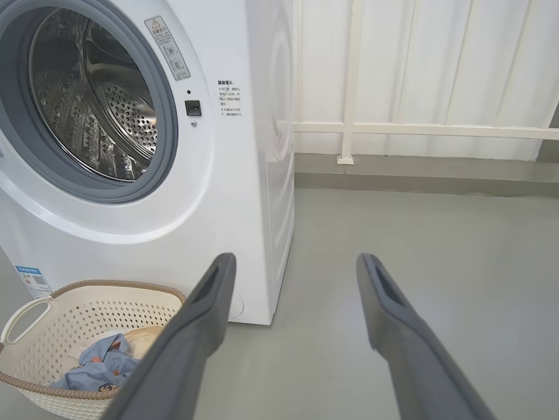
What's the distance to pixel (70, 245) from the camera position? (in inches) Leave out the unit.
23.7
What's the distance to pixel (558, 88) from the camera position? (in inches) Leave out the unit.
42.4
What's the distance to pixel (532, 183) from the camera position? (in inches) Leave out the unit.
43.4
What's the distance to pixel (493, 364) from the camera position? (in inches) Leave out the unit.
21.8
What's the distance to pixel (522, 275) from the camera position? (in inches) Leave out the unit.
29.9
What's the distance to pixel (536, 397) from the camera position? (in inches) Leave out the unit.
19.5
